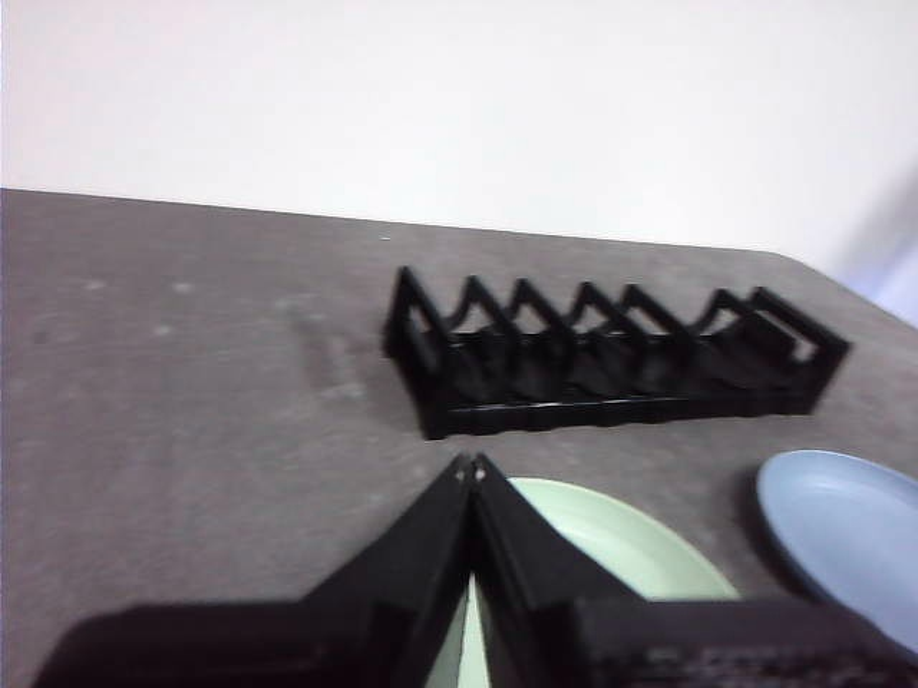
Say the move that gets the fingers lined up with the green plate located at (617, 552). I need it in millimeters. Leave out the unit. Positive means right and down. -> (88, 182)
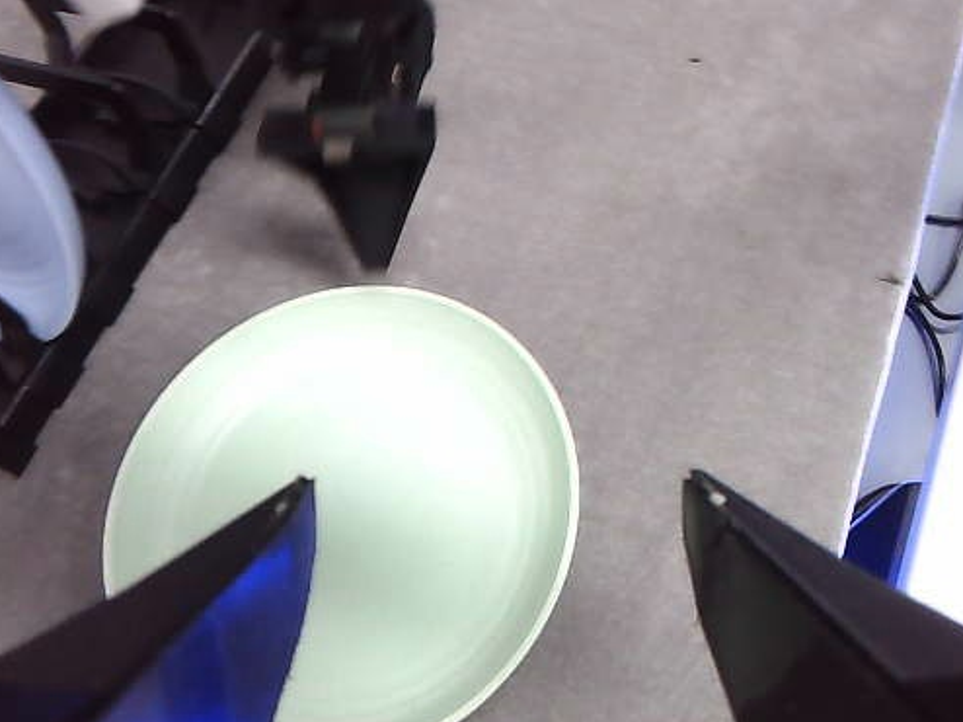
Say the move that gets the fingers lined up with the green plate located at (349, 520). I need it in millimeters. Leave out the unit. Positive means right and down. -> (-67, 147)
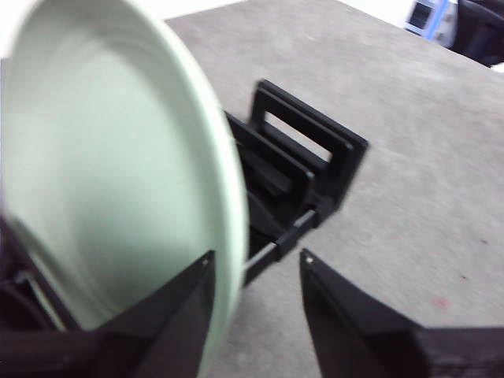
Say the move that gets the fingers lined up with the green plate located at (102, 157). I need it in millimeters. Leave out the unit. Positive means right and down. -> (-82, -21)
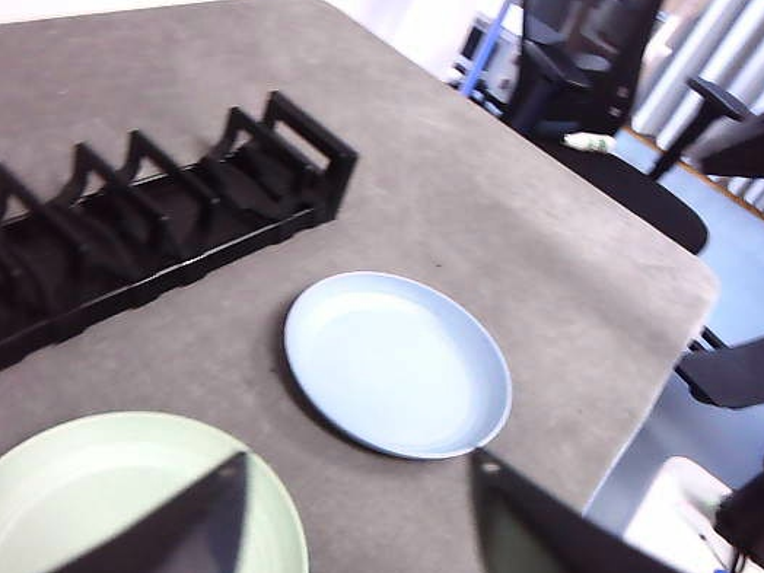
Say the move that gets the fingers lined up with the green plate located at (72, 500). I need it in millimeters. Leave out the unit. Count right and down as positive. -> (-176, 165)
